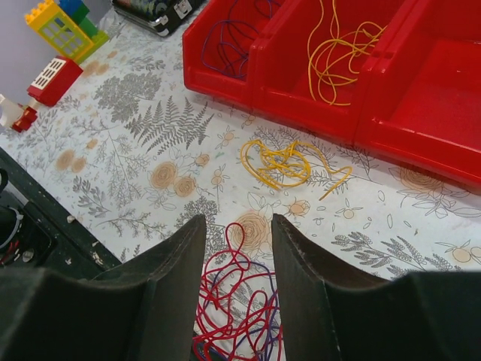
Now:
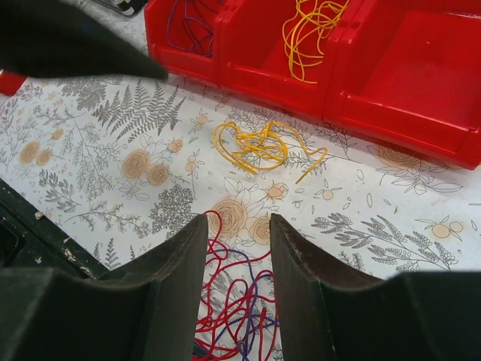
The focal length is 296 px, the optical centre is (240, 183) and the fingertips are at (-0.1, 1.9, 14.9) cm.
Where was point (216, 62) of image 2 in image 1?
[249, 85]
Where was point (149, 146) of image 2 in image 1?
[177, 159]
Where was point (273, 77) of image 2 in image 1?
[304, 100]
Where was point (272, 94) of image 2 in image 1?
[299, 115]
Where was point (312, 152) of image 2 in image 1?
[334, 171]
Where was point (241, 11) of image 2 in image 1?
[276, 39]
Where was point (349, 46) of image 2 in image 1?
[382, 75]
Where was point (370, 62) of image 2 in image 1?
[400, 89]
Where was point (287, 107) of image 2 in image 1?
[312, 127]
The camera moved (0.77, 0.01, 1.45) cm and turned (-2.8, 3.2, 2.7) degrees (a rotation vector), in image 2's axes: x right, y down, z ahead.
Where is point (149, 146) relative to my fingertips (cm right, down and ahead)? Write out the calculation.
Same point in image 1: (177, 159)
Lens distortion: small
Without the rotation = (177, 159) rotated by (2.8, -3.2, -2.7) degrees = (158, 147)
Disparity in x = 158 - 149 = 9 px, too small to triangulate
Depth by eye ~ 36.4 cm
Right of the camera = (x - centre x) * depth / focal length = (149 - 240) * 36.4 / 296 = -11.2 cm
Down from the camera = (y - centre y) * depth / focal length = (146 - 183) * 36.4 / 296 = -4.5 cm
From the fingertips = (right, down, depth) - fingertips = (-11.2, -4.5, 36.4) - (-0.1, 1.9, 14.9) = (-11.1, -6.4, 21.5) cm
Between the fingers? no
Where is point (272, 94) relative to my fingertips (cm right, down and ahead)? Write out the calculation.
Same point in image 1: (299, 115)
Lens distortion: small
Without the rotation = (299, 115) rotated by (2.8, -3.2, -2.7) degrees = (279, 98)
Disparity in x = 279 - 272 = 7 px, too small to triangulate
Depth by eye ~ 28.5 cm
Right of the camera = (x - centre x) * depth / focal length = (272 - 240) * 28.5 / 296 = 3.1 cm
Down from the camera = (y - centre y) * depth / focal length = (94 - 183) * 28.5 / 296 = -8.6 cm
From the fingertips = (right, down, depth) - fingertips = (3.1, -8.6, 28.5) - (-0.1, 1.9, 14.9) = (3.2, -10.5, 13.6) cm
Between the fingers? no
